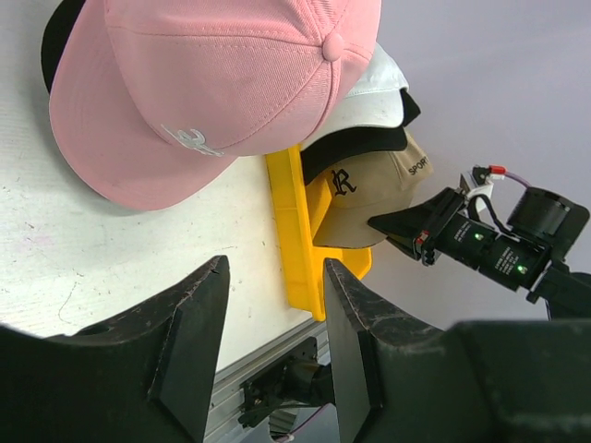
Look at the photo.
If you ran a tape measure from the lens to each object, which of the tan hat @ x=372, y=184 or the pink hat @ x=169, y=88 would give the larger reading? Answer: the tan hat
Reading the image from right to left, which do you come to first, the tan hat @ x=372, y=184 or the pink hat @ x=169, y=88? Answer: the tan hat
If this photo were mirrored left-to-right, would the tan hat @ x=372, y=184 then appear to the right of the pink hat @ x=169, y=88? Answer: no
